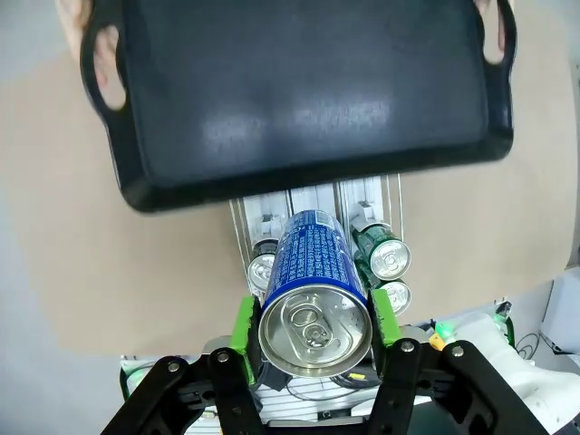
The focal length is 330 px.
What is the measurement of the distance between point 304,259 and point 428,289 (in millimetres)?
479

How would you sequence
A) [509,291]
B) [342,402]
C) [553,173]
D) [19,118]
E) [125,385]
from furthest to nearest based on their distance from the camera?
[342,402]
[125,385]
[509,291]
[553,173]
[19,118]

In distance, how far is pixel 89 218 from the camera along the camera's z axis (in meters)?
0.500

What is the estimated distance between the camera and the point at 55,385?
5.708ft

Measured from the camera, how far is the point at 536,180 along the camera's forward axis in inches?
19.92

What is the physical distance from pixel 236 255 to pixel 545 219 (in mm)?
612

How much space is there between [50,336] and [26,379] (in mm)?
716

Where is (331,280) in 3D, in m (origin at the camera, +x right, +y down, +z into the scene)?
(0.018, 0.024, 0.135)

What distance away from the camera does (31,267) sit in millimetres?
523

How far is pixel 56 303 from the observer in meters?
0.545

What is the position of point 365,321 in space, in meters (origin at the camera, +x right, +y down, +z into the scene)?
(0.031, 0.041, 0.128)

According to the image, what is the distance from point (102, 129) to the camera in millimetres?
460

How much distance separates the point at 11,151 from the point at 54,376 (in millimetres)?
2089

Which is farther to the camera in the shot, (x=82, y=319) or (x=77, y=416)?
(x=77, y=416)

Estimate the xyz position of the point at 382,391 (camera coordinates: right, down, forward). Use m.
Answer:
(0.027, 0.048, 0.082)

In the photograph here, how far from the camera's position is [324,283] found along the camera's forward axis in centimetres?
13.3

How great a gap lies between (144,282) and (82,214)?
0.166m

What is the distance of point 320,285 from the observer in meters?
0.132

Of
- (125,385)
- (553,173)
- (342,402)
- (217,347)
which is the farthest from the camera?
(342,402)

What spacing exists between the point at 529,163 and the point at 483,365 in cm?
59.0

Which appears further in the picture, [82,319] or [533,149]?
[82,319]

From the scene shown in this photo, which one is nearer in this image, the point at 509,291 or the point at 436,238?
the point at 436,238

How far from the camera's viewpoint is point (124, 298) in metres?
0.543
